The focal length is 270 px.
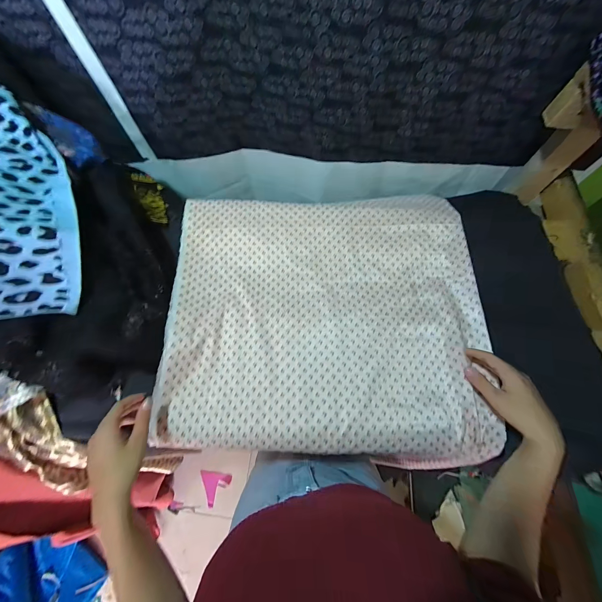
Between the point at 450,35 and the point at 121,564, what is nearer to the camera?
the point at 121,564

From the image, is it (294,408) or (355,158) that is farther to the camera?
(355,158)

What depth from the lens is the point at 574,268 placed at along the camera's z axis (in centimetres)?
53.5

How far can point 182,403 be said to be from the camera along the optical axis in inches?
16.92

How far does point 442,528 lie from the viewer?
572 mm

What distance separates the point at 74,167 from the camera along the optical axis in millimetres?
419

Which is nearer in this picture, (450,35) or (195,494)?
(450,35)

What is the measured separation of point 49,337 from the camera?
0.39 meters

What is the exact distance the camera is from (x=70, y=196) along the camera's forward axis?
14.64 inches

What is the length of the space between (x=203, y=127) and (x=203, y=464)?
1.21 m

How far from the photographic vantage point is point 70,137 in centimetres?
45.4

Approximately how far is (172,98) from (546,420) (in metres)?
0.81

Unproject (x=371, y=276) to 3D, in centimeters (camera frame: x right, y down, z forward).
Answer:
(14.0, -4.8, 53.0)

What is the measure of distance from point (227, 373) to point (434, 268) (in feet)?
1.45

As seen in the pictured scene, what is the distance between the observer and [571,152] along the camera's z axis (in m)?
0.53

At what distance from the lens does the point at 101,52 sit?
18.51 inches

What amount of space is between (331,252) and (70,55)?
0.58 m

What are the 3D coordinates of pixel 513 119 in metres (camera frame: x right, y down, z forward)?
(0.437, -0.372, 0.549)

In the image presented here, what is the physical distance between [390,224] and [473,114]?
0.28 metres

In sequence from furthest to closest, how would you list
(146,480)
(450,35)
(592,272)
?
1. (146,480)
2. (592,272)
3. (450,35)

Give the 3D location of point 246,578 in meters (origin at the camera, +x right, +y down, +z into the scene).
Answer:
(-0.057, 0.287, 0.277)

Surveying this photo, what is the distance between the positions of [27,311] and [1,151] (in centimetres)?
22.8

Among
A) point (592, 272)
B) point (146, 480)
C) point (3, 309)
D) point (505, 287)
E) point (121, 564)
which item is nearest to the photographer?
point (121, 564)
